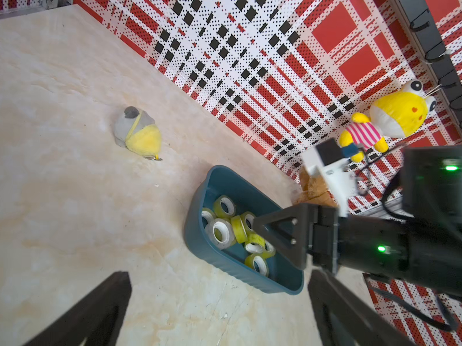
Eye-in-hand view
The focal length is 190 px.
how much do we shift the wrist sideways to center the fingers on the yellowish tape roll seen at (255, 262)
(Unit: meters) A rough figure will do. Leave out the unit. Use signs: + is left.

-0.07

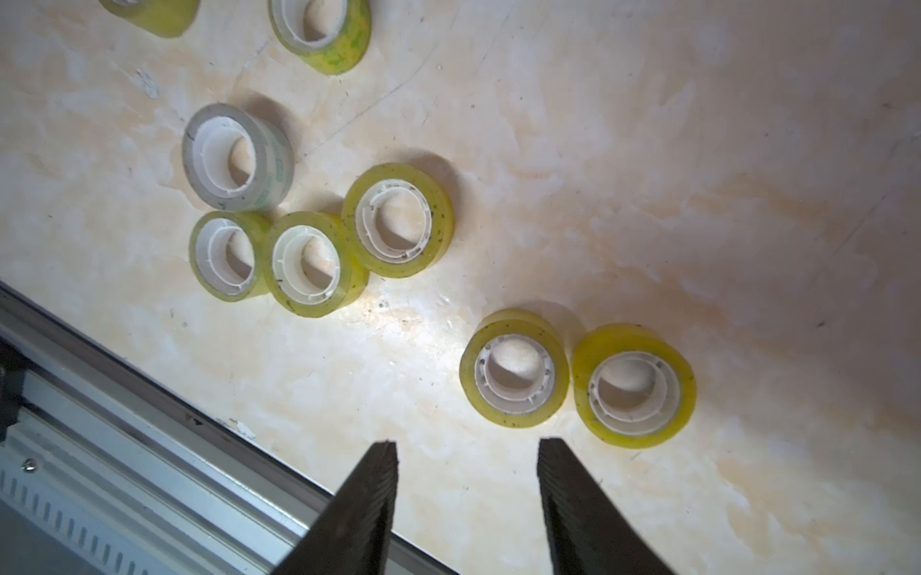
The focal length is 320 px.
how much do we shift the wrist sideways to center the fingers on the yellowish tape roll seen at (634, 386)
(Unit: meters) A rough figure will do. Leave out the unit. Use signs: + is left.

-0.08

